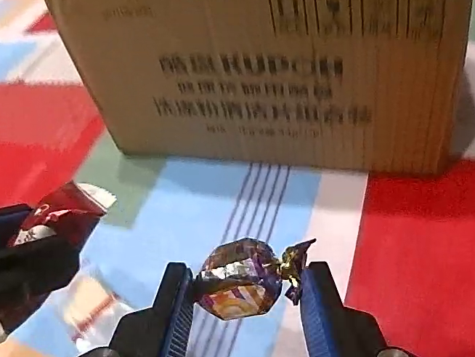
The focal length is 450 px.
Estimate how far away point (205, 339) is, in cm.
22.7
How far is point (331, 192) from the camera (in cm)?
27.8
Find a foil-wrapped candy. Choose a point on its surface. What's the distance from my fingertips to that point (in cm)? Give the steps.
Where the fingertips would meet: pixel (250, 277), depth ≈ 12.9 cm
Foil-wrapped candy: pixel (241, 278), depth ≈ 11.9 cm
Forward = object depth − fingertip depth = 11.9 − 12.9 = -1.0 cm
Right of the fingertips ≈ -0.3 cm
Down from the fingertips ≈ -0.3 cm
Straight-line distance = √(forward² + right² + down²) = √((-1.0)² + (-0.3)² + (-0.3)²) = 1.1 cm
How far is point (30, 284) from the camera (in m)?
0.120
